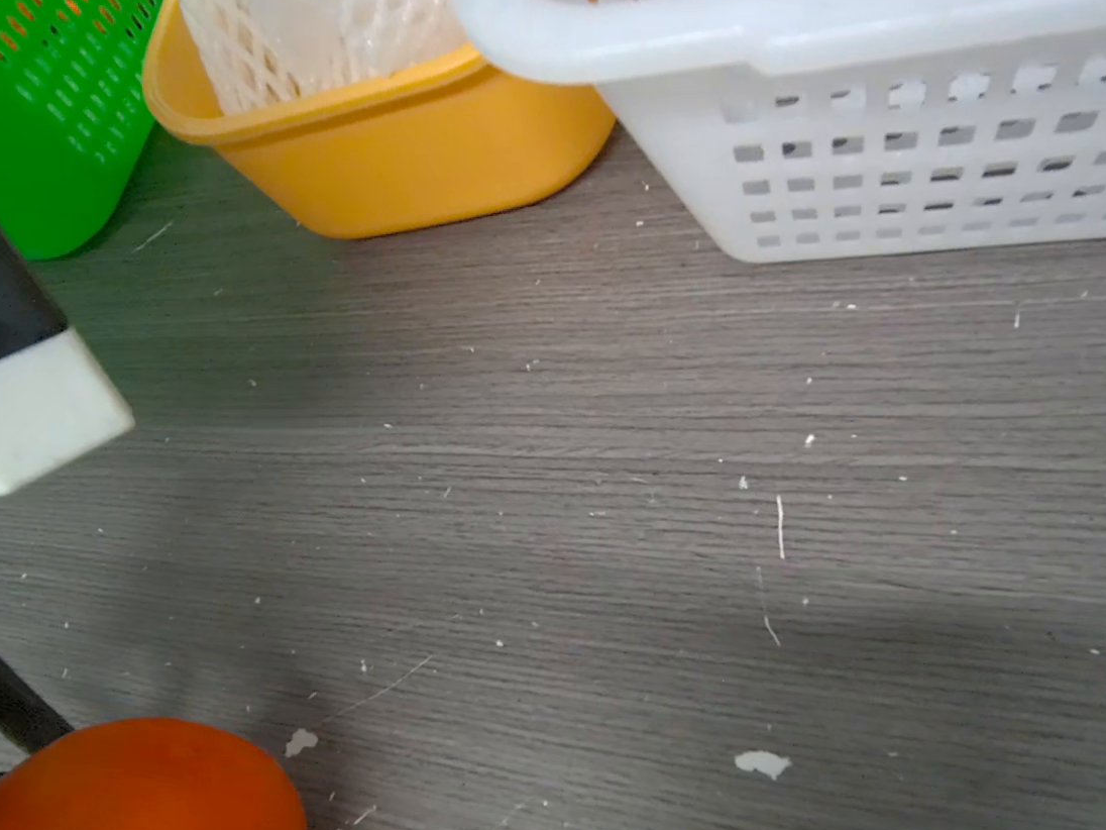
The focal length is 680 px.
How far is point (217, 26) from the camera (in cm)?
21.7
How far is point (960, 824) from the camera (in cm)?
14.8
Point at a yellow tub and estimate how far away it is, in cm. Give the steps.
Pixel: (385, 152)
Opposite edges: (145, 96), (587, 167)
Size in the image = √((587 - 145)² + (167 - 96)²) = 448 px
Actual size ≈ 14.5 cm
Distance from the camera = focal length · actual size / size in the image = 680 · 14.5 / 448 = 22.0 cm
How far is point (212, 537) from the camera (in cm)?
24.2
